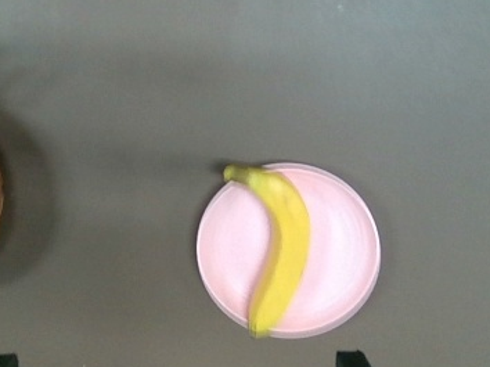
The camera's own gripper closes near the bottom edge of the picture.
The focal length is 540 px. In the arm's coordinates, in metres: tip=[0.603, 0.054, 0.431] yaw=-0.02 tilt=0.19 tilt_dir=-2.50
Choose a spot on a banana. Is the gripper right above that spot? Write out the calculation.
Banana: at (288, 245)
Spot straight below the gripper: (258, 131)
Error right in the picture: about 0.034 m
Error up in the picture: about -0.113 m
Picture right, in the arm's axes = (cos(yaw), sin(yaw)) = (cos(-0.02), sin(-0.02)) = (1.000, -0.020)
Picture up, in the arm's axes = (-sin(yaw), cos(yaw)) = (0.020, 1.000)
Move = error right * picture right + error up * picture up = 0.034 * (1.000, -0.020) + (-0.113) * (0.020, 1.000) = (0.032, -0.114) m
Target = tip + move = (0.603, 0.054) + (0.032, -0.114) = (0.635, -0.060) m
Distance to move = sqrt(0.032^2 + (-0.114)^2) = 0.118 m
Lined up (within 0.02 m)? 0.118 >= 0.02, so no
